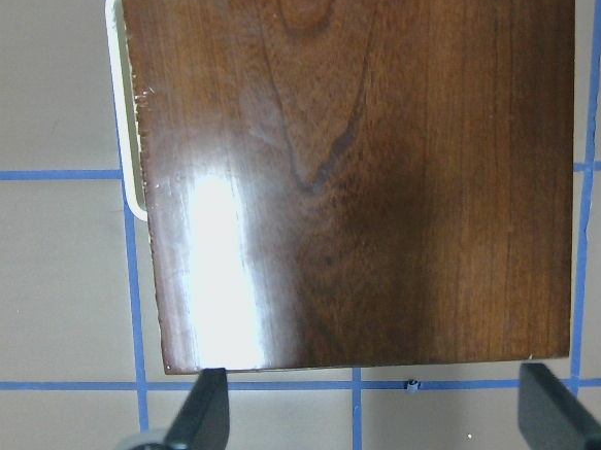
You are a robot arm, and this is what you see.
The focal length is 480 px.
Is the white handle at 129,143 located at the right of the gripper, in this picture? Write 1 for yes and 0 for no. 0
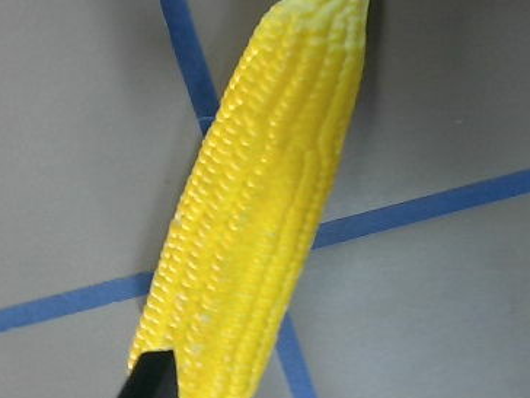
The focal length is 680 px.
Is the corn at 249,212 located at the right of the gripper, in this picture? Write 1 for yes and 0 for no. 0
